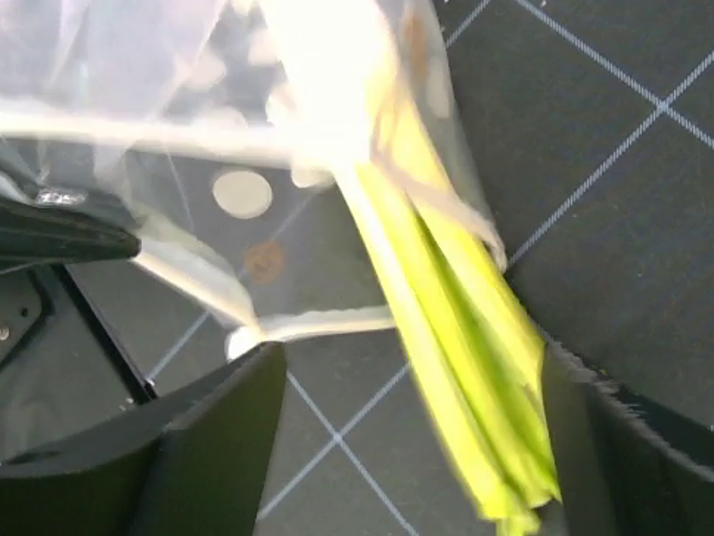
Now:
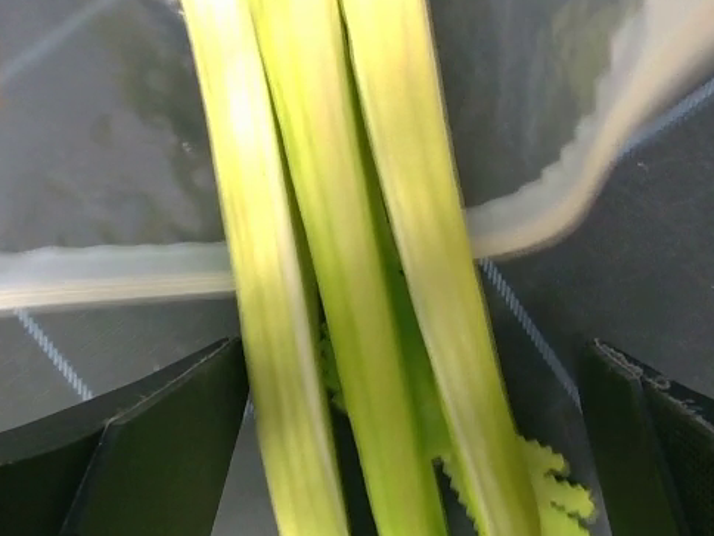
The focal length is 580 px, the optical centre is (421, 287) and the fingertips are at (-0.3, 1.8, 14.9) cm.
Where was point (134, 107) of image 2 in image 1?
[336, 252]
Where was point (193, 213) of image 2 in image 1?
[368, 292]
